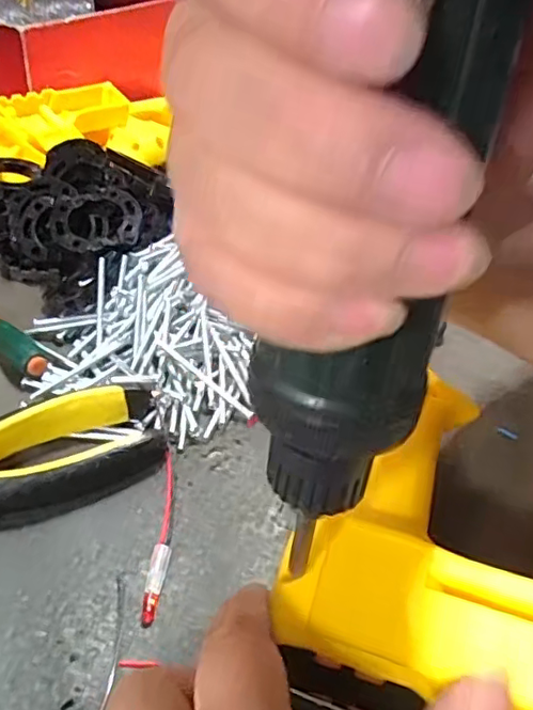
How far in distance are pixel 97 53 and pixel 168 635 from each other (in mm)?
583

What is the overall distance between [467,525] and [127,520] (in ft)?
0.493

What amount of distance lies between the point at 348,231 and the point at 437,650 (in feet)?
0.454

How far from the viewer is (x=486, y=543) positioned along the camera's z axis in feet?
0.929

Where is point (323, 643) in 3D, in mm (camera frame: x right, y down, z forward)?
(15, 81, 183)

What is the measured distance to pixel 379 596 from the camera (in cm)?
19.6

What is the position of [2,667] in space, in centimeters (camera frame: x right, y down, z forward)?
(-9.3, 10.8, 21.6)

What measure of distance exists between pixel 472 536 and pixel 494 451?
0.050 metres

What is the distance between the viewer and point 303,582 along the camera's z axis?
198 millimetres

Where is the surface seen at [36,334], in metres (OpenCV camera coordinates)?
(-0.137, -0.013, 0.354)

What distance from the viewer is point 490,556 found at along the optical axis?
28.1 centimetres

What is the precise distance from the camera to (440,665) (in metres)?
0.182

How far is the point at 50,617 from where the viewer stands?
0.230 meters

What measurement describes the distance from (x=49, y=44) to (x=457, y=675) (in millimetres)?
621

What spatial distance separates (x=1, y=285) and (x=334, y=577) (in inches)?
12.05

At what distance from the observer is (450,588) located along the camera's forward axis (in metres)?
0.201

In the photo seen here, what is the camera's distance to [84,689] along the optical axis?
8.38 inches

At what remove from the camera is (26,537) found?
256 mm
